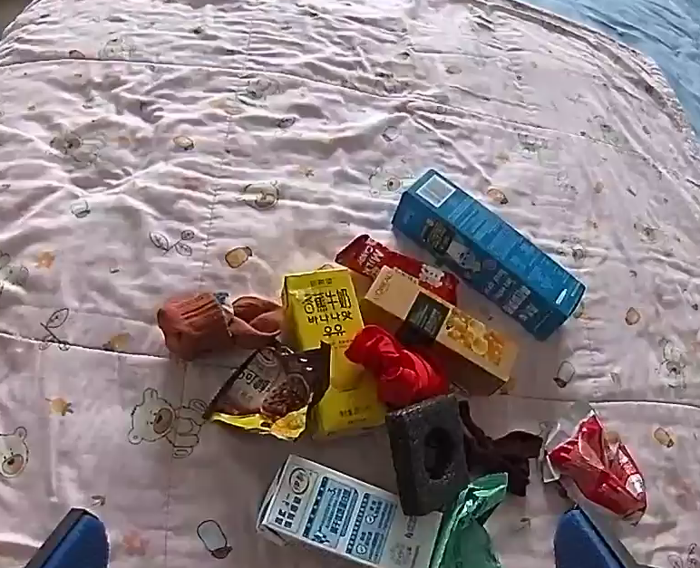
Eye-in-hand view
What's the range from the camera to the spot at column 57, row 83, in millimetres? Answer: Maybe 527 mm.
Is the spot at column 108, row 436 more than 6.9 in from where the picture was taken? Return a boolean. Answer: True
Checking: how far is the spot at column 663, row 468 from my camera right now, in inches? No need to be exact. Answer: It's 17 in away.
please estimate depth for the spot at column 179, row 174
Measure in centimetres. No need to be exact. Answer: 49 cm from the camera.
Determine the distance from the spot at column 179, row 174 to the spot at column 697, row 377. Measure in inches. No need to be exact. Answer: Approximately 22 in.
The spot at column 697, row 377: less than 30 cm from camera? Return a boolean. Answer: False
